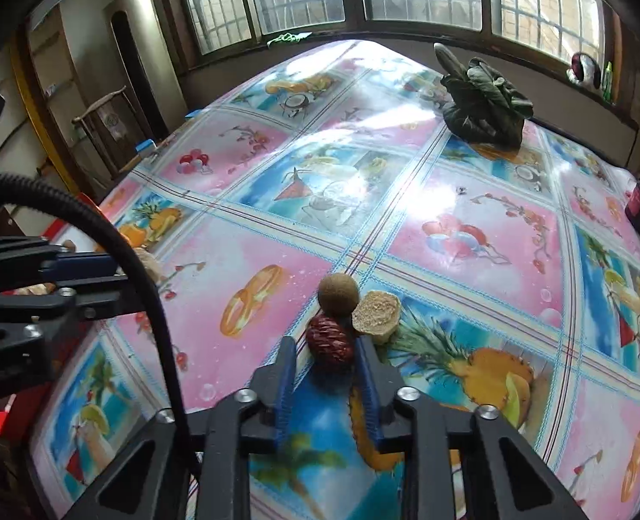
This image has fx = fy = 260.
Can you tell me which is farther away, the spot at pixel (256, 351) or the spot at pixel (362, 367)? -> the spot at pixel (256, 351)
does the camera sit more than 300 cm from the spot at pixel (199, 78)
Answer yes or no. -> no
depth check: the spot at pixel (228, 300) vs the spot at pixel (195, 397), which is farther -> the spot at pixel (228, 300)
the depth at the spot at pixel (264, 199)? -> 21.8 cm
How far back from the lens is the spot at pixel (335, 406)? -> 10.8 cm
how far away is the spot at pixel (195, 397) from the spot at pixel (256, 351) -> 4.4 cm
